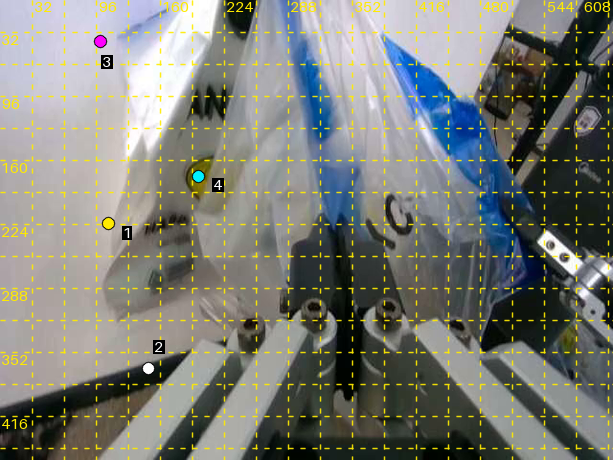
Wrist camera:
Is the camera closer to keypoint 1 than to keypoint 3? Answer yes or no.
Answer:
no
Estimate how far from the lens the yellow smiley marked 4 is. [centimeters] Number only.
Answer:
40.9
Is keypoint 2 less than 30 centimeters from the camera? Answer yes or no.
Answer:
no
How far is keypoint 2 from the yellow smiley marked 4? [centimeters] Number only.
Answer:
32.2
